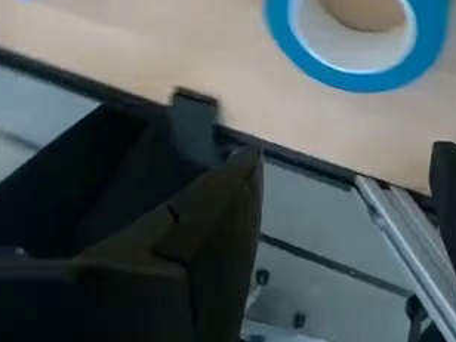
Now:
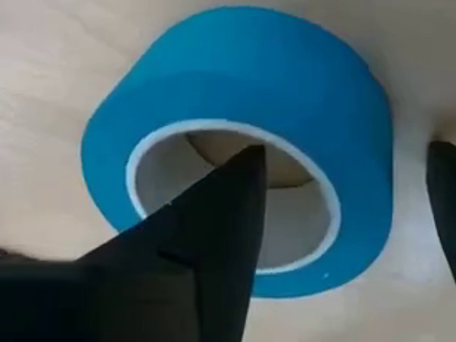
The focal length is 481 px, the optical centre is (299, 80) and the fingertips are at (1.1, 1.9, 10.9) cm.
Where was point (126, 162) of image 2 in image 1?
out of view
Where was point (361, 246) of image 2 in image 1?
[424, 56]
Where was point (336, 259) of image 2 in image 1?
[409, 66]
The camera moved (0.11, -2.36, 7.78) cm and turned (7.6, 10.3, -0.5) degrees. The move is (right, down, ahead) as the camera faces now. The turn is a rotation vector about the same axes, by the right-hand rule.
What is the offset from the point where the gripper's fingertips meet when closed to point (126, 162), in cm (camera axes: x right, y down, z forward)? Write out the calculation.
Same point in image 1: out of view, so can't triangulate
Estimated depth ≈ 9.4 cm
Right of the camera = (x − centre x) × depth ÷ focal length = (126 − 299) × 9.4 ÷ 481 = -3.4 cm
Down from the camera = (y − centre y) × depth ÷ focal length = (162 − 80) × 9.4 ÷ 481 = 1.6 cm
Offset = (right, down, depth) − fingertips = (-3.4, 1.6, 9.4) − (1.1, 1.9, 10.9) = (-4.5, -0.3, -1.5) cm
Would the fingertips close on that exact spot? maybe
